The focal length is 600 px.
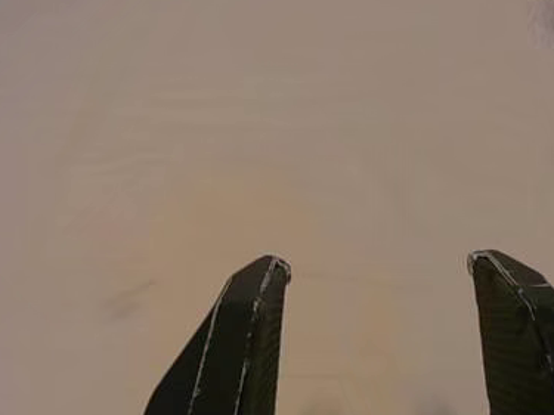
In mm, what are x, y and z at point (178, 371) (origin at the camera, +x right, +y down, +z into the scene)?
(-12, 21, 78)

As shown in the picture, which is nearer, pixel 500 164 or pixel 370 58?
pixel 500 164

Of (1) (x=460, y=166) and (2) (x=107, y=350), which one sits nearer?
(2) (x=107, y=350)

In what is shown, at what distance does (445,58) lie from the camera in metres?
0.398

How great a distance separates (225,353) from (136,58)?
0.422 m

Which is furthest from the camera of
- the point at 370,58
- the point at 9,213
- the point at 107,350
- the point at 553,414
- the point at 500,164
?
the point at 370,58

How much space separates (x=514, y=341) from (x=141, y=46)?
0.443 meters

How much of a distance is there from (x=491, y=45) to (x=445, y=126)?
0.093 m

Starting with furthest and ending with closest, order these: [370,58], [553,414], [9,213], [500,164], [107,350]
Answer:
[370,58] > [9,213] > [500,164] > [107,350] > [553,414]

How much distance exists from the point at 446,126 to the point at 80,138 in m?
0.230

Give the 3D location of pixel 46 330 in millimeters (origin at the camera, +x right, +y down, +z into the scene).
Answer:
(-106, 57, 296)

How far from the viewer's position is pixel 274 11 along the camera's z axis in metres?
0.487

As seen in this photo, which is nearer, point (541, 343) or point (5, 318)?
point (541, 343)

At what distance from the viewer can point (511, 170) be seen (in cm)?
31.5

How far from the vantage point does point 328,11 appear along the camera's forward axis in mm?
471

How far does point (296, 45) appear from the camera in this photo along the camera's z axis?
17.39 inches

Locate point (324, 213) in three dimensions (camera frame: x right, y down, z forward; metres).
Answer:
(0.025, 0.003, 0.317)

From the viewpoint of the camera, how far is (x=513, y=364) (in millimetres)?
86

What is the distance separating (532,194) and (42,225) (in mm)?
264

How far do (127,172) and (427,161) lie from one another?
0.572ft

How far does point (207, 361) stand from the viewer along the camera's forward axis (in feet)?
0.257

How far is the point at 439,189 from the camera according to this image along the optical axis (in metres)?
0.315

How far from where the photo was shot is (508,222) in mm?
292
